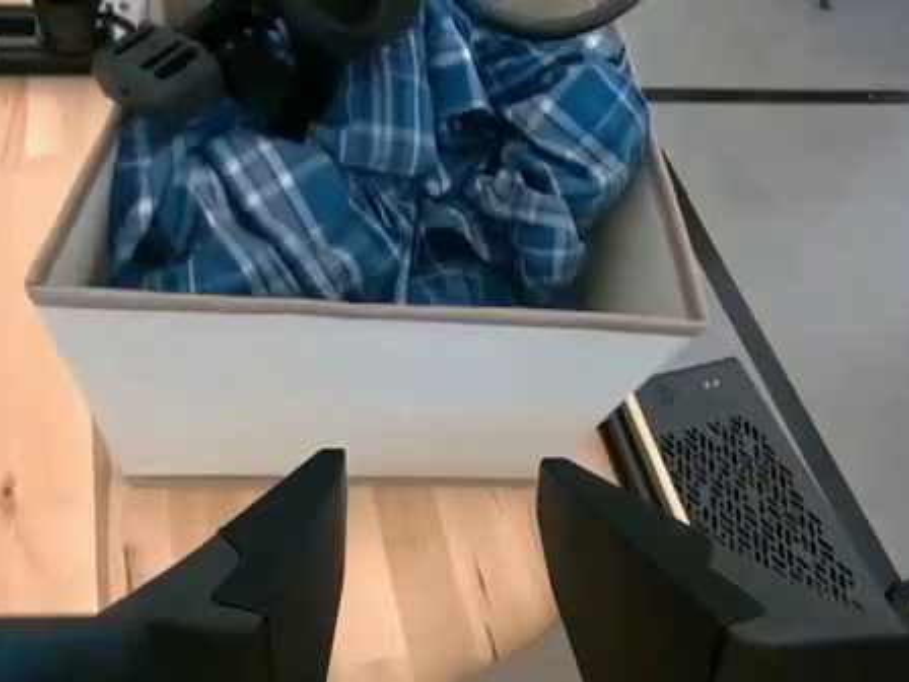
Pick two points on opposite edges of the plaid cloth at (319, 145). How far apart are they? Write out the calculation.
Actual size ≈ 26.7 cm
Edge pixels: (119, 136), (638, 161)
Size in the image = √((638 − 119)² + (161 − 136)²) = 520 px
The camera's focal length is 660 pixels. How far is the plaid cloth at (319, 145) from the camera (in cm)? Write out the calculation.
Distance from the camera = focal length × actual size / size in the image = 660 × 26.7 / 520 = 33.9 cm
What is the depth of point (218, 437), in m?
0.380
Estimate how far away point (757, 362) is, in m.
1.541
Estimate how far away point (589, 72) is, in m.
0.335
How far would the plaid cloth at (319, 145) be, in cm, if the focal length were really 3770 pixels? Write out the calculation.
Distance from the camera = focal length × actual size / size in the image = 3770 × 26.7 / 520 = 193.6 cm
